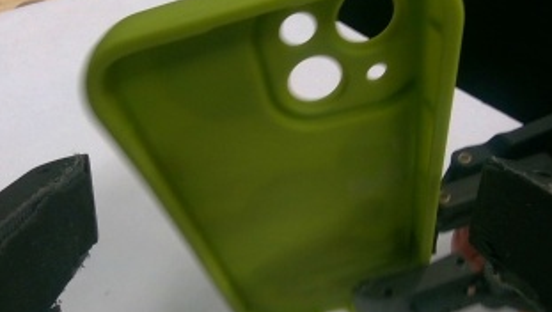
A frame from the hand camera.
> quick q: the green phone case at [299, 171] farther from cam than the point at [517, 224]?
Yes.
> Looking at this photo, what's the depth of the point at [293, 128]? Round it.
11 centimeters.
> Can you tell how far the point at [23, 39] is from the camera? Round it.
29 centimeters.
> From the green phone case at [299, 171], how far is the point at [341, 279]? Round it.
6 centimeters.
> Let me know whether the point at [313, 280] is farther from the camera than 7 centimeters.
Yes.
